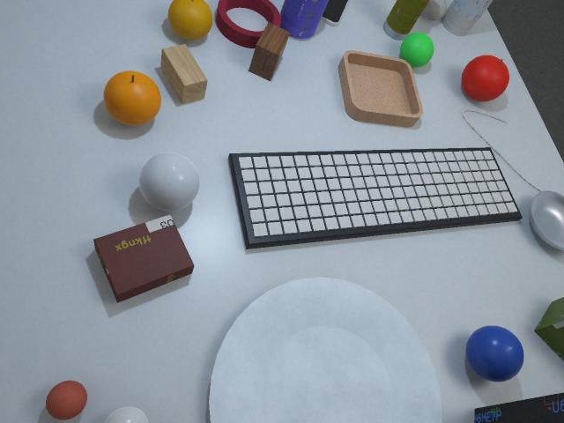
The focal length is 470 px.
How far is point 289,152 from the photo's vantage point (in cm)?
64.1

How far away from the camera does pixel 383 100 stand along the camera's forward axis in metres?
0.751

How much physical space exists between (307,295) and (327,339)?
55 mm

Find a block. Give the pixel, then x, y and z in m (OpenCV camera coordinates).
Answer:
(183, 73), at (-0.126, -0.178, 0.621)

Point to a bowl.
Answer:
(558, 221)

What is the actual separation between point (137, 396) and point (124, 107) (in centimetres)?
31.8

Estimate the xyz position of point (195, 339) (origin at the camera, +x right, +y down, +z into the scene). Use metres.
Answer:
(-0.091, 0.136, 0.509)

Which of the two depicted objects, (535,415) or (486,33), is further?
(486,33)

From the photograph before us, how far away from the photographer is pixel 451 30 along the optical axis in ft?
2.918

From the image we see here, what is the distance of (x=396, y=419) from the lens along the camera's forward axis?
0.520 metres

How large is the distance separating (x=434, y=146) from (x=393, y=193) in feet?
0.476

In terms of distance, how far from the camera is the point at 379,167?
666 millimetres

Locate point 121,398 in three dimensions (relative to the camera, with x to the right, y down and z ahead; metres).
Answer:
(-0.154, 0.180, 0.466)

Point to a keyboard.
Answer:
(366,193)

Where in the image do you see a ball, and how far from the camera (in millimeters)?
(417, 49), 768 millimeters

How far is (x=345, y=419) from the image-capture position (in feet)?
1.663

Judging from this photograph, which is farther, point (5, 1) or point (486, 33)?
point (486, 33)

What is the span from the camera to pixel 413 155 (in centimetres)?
69.6

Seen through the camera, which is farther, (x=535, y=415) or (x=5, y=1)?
(x=5, y=1)

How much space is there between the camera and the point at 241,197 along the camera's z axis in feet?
1.925

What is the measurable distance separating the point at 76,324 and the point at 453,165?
0.548 metres
